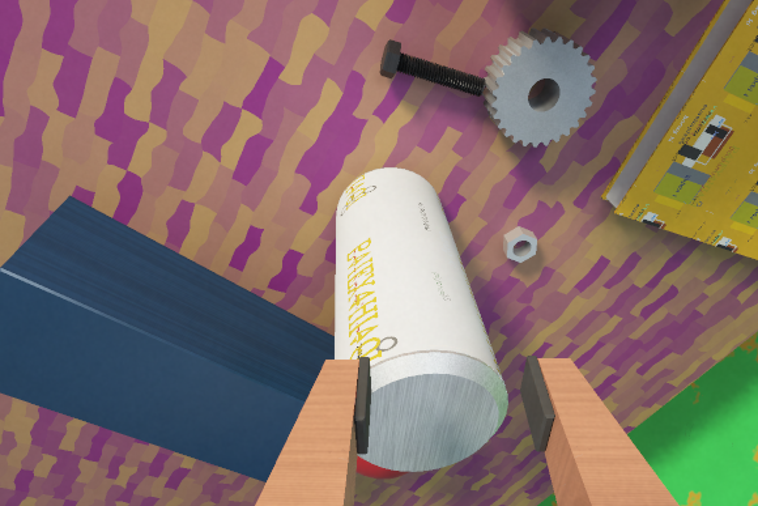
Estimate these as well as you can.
sideways offset of the nut from fingertips - Right: 6 cm
jaw tip to the bolt distance - 15 cm
fingertip plane to the gear - 15 cm
hand lateral shift for the box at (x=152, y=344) - Left: 12 cm
the can at (x=412, y=324) forward separation from the jaw tips along the gripper's pointing direction - 3 cm
the gear offset left or right of the gripper - Right: 6 cm
Euclidean distance to the book from fingertips - 21 cm
